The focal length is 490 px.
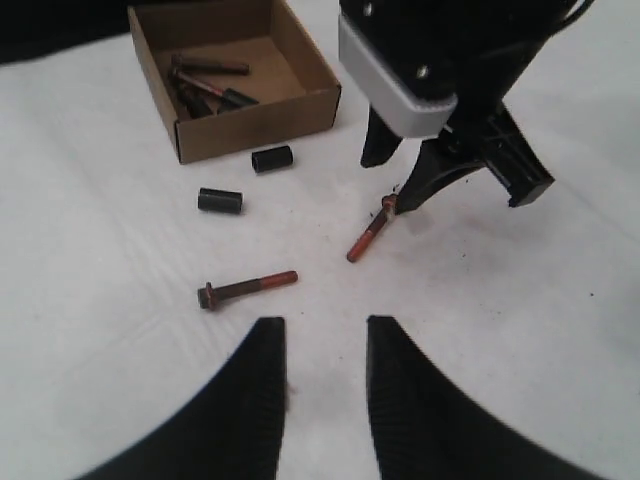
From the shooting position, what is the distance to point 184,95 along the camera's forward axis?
46.8 cm

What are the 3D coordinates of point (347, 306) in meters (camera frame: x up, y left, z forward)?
(-0.066, -0.020, 0.372)

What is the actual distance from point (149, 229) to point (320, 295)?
14.4cm

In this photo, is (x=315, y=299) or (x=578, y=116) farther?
(x=578, y=116)

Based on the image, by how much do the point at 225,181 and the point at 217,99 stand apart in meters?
0.10

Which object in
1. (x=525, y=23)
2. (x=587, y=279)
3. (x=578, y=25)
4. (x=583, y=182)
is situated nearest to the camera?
(x=525, y=23)

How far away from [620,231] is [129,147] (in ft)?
1.46

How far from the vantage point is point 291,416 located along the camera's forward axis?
32.2 cm

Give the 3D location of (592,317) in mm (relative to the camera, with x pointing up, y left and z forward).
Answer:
(-78, -215, 395)

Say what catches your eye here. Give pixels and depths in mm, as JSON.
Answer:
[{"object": "cardboard box", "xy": [255, 124], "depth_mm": 426}, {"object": "black sleeve", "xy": [221, 200], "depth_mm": 395}]

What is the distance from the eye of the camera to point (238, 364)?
0.301 feet

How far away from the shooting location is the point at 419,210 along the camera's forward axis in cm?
43.5

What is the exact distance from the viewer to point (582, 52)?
2.004 feet

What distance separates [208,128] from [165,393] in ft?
0.68

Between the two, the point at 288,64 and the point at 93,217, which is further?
the point at 288,64

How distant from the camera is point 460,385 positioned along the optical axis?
0.35m

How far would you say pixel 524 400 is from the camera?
34.8cm

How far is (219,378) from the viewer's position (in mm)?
87
